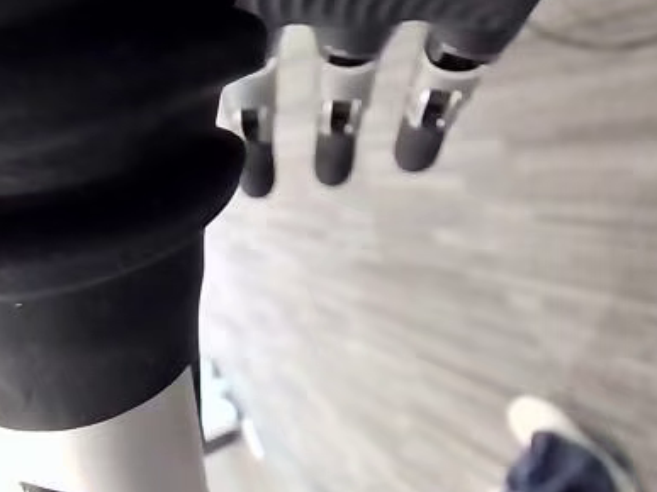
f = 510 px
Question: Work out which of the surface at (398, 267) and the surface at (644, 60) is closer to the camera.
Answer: the surface at (644, 60)

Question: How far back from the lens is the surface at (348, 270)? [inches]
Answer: 54.4 inches

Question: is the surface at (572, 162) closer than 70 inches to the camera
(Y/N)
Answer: Y

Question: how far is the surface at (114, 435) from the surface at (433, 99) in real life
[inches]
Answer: 4.5 inches

